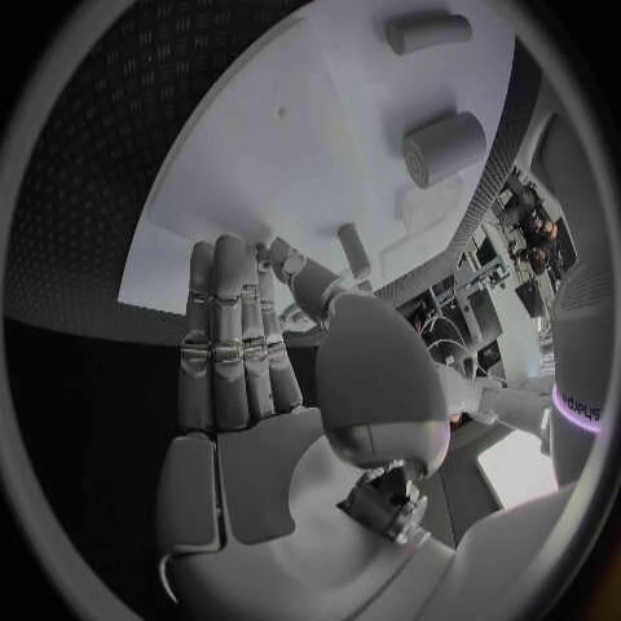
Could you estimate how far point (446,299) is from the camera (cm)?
That's 103.4 cm.
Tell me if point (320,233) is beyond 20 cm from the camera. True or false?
False
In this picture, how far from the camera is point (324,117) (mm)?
Its depth is about 70 mm.
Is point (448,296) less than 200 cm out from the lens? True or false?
True
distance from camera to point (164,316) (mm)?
Depth: 176 mm.
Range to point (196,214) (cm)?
It's 8.7 cm away.
